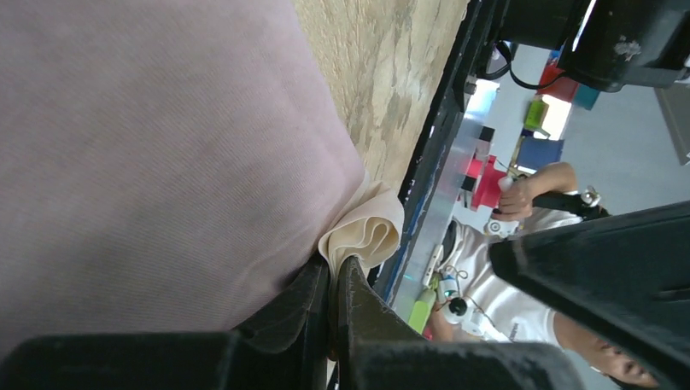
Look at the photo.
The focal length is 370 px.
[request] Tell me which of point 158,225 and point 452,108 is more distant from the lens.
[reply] Point 452,108.
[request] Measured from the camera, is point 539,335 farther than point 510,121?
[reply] No.
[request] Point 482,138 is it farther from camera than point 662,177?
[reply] No.
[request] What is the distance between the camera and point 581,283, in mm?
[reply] 105 millimetres.
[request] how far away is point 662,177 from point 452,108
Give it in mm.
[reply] 2736 millimetres.
